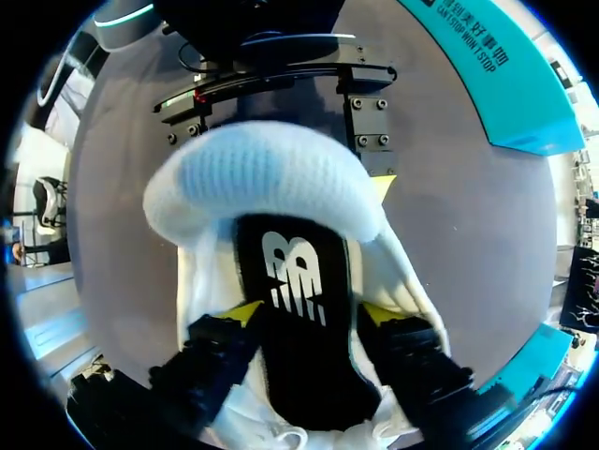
> So how far away from us is point (x=168, y=153) in this picture?
roughly 13.3 centimeters
> In this picture, how far from the camera is point (x=192, y=84)?
roughly 6.8 centimeters
> Who is nearer to the camera, point (x=371, y=78) or point (x=433, y=102)?
point (x=371, y=78)
> What's the z-distance of point (x=337, y=80) from the camera?
roughly 13.8 centimeters
> how far is it point (x=192, y=84) to point (x=337, y=80)
roughly 12.5 centimeters
> How far into the scene is point (x=201, y=97), counting from the camera?
roughly 7.6 centimeters
